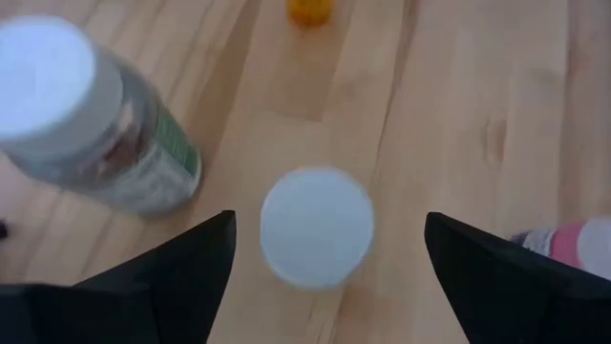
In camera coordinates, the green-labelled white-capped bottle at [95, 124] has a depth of 113 millimetres.
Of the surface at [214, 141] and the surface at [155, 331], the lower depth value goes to the surface at [155, 331].
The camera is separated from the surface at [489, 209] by 217 millimetres.
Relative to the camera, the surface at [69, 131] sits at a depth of 106 millimetres.
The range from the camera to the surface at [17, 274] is 190 millimetres.
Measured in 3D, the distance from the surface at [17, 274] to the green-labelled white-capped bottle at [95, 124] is 152 millimetres.
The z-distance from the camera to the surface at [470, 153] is 230 millimetres.
